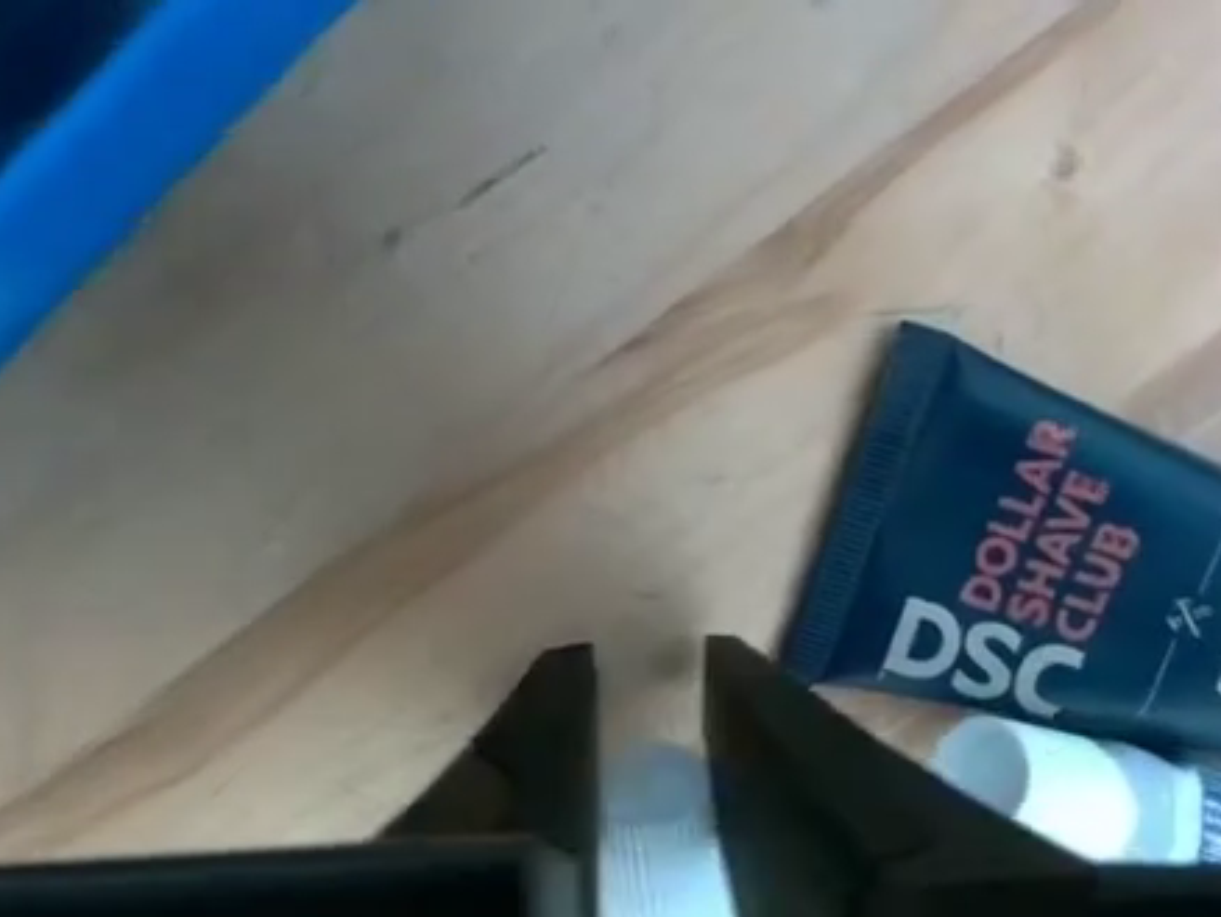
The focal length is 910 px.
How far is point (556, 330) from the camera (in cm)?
10.0
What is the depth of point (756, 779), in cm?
8.2
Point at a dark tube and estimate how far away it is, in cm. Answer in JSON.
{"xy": [1122, 603], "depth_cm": 11.0}
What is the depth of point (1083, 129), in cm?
10.8
